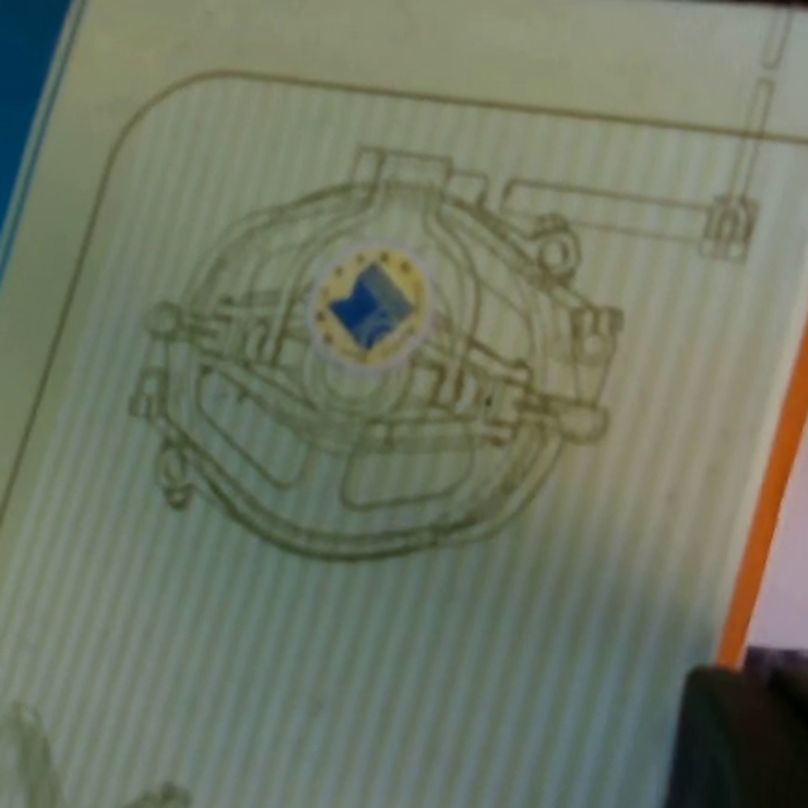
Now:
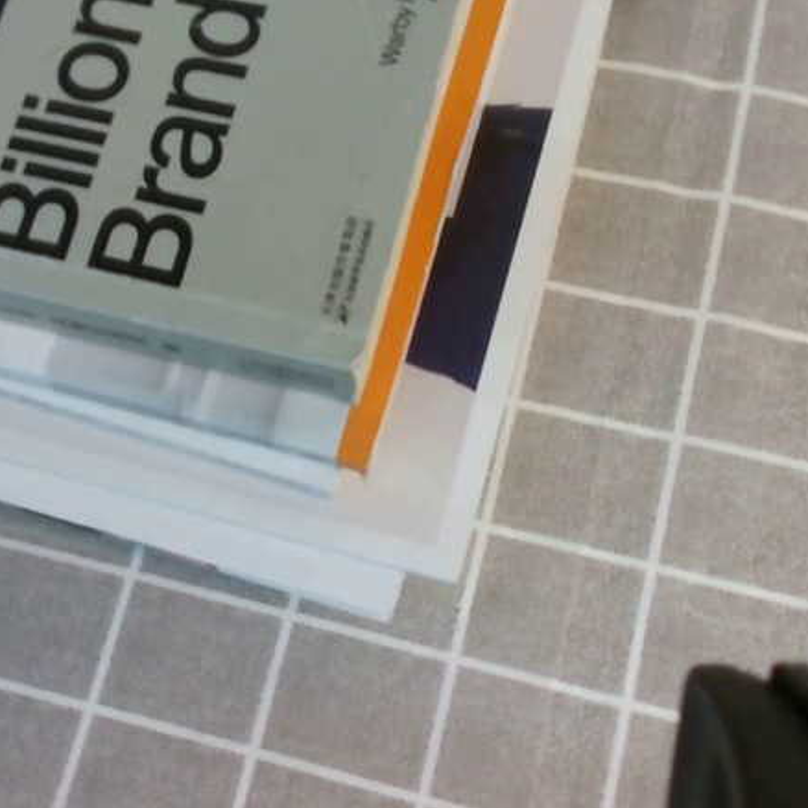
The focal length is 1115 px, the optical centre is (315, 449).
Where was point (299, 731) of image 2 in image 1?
out of view
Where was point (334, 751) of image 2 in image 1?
out of view
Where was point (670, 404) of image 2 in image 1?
out of view
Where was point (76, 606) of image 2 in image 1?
out of view
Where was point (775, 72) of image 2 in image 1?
out of view
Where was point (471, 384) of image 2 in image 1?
out of view
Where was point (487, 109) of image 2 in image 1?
[749, 654]
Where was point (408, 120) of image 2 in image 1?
out of view
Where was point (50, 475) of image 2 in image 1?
out of view
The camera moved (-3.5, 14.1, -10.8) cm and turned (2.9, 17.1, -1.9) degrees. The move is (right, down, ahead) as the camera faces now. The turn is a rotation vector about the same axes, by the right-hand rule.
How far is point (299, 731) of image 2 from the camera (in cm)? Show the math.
Same point in image 1: out of view, so can't triangulate
Estimated depth ≈ 31.5 cm
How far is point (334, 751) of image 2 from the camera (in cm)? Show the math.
Same point in image 1: out of view, so can't triangulate
Estimated depth ≈ 31.3 cm
